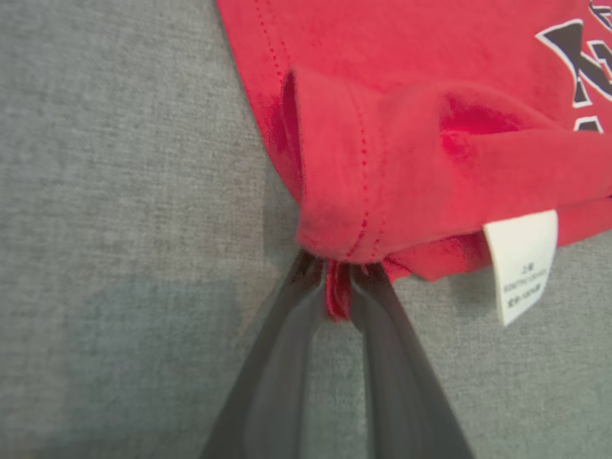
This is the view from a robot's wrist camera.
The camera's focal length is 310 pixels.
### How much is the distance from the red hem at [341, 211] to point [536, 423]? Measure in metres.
~0.120 m

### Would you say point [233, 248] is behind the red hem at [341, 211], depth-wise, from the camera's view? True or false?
true

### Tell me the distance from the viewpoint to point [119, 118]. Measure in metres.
~0.084 m

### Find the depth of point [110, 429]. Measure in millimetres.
~77 mm

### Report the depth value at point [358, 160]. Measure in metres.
~0.065 m

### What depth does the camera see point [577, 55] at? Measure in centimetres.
~13.4 cm

